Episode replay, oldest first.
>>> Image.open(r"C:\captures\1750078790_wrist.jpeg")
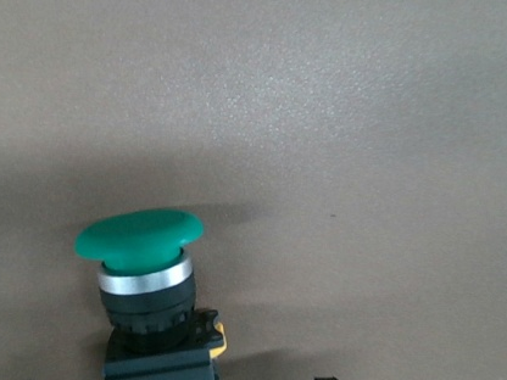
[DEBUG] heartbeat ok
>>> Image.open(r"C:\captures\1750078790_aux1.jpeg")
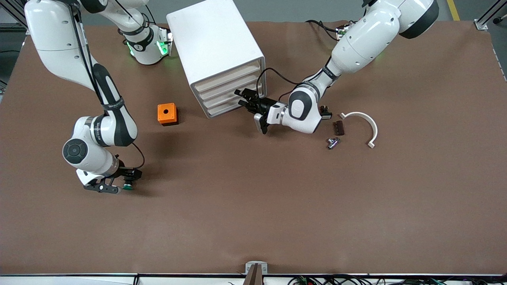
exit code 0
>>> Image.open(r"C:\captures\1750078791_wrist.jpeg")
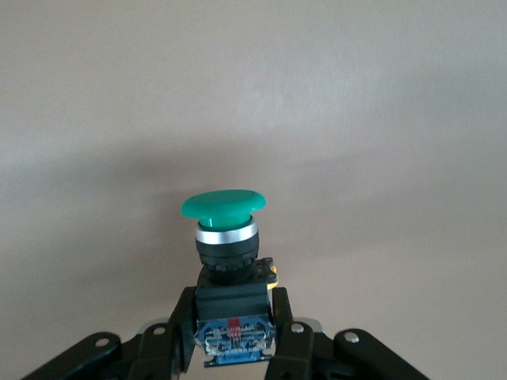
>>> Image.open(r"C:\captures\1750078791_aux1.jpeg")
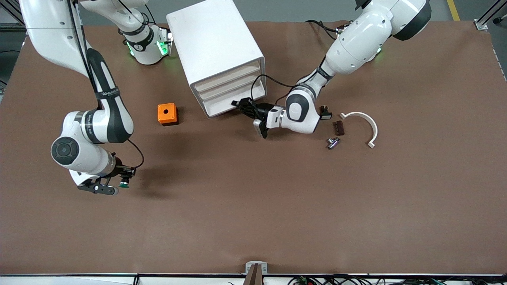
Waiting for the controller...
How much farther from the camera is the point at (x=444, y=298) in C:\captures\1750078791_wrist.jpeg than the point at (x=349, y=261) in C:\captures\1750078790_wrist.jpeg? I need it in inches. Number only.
3.8

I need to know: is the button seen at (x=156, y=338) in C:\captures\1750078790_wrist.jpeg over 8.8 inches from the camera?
no

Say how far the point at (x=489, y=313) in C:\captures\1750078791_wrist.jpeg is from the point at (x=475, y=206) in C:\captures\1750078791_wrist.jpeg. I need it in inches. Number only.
4.0

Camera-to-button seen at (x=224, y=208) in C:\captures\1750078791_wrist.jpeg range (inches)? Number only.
5.6

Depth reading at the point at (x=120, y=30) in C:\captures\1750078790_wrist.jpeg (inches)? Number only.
5.8

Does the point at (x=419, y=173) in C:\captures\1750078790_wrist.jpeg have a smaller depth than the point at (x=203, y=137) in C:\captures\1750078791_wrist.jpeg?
yes

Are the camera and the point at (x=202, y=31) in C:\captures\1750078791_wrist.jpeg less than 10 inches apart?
yes

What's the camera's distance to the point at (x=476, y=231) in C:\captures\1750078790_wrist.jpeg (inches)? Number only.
6.8

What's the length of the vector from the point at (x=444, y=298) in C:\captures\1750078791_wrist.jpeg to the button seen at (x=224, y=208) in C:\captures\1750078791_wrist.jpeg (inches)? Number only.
9.1

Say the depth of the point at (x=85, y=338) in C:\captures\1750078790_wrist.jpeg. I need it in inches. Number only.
6.1

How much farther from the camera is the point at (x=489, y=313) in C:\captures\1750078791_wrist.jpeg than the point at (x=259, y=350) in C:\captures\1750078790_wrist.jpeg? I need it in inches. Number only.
4.1

